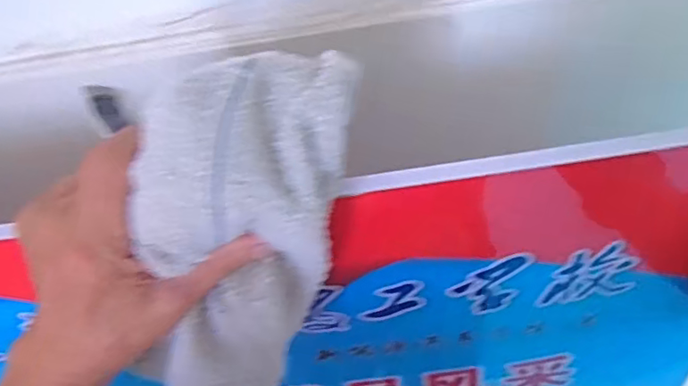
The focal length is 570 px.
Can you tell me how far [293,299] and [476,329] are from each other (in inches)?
5.83

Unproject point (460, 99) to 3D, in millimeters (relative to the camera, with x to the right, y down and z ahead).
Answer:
(92, -74, 460)

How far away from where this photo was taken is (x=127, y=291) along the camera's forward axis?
0.255 m

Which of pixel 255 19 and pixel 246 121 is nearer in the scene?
pixel 246 121

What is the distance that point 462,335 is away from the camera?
39.7 centimetres

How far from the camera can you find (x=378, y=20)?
0.392 m

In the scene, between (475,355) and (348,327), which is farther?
(475,355)

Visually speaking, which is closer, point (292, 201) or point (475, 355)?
point (292, 201)

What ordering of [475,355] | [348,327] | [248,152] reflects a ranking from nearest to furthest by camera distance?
1. [248,152]
2. [348,327]
3. [475,355]

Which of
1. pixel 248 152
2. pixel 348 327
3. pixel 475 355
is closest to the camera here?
pixel 248 152

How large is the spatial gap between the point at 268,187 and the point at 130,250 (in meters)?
0.068

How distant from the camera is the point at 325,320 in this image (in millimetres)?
370

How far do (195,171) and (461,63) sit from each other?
0.281 meters

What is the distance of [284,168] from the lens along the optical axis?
241mm

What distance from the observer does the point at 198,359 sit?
30.6 centimetres

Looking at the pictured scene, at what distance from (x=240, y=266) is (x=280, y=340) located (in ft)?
0.177

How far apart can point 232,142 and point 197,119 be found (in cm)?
1.6

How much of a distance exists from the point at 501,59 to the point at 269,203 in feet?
0.905

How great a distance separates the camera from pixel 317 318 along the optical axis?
366mm

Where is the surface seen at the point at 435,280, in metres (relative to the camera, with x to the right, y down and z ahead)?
(0.055, 0.052, 0.345)

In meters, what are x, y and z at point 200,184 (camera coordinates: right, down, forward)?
(-0.057, -0.004, 0.225)

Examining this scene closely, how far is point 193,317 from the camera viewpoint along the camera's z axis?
11.75 inches

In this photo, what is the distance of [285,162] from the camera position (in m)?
0.241
